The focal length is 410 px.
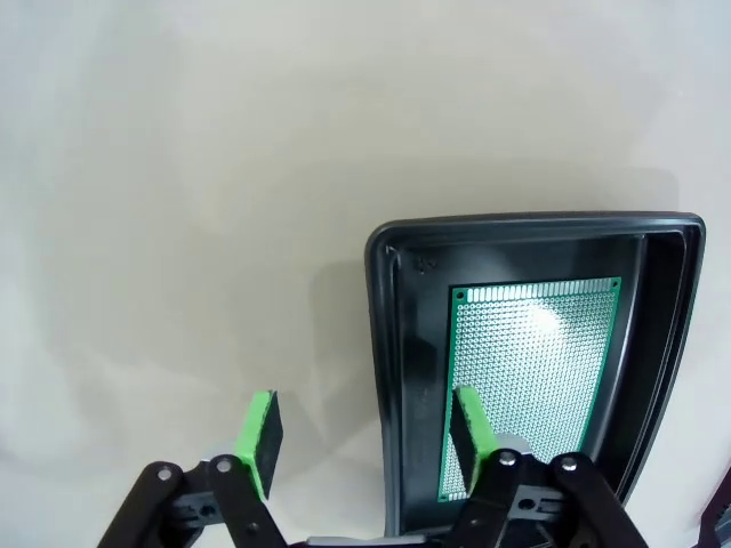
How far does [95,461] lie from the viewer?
0.174m

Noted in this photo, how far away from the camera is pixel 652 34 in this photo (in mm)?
124

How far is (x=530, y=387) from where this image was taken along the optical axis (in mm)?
174

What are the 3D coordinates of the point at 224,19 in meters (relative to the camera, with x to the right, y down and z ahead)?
(-0.049, -0.090, 0.117)

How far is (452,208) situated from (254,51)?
0.090 m

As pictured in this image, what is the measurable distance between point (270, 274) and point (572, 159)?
124 mm

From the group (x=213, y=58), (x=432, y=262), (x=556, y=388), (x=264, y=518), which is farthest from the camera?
(x=556, y=388)

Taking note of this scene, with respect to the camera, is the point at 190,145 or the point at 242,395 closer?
the point at 190,145

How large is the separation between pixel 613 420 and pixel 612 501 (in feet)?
0.411

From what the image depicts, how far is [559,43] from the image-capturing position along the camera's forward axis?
0.126 meters

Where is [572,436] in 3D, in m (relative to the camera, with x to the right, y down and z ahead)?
(0.110, 0.084, 0.188)

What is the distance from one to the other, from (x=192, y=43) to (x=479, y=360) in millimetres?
166

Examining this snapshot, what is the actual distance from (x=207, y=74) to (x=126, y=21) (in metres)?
0.043

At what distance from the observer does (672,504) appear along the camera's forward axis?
0.770 feet

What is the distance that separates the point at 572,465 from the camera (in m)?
0.093

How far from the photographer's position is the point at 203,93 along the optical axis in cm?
12.5

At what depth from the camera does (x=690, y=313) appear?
0.137 meters

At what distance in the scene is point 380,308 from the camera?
0.400 ft

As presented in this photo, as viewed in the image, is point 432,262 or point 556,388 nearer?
point 432,262

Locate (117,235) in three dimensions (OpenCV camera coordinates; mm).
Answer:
(-96, -17, 138)

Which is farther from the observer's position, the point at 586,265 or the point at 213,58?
the point at 586,265

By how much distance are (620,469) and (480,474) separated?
13.2 centimetres

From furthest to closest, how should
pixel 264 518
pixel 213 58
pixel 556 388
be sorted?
pixel 556 388 > pixel 213 58 > pixel 264 518
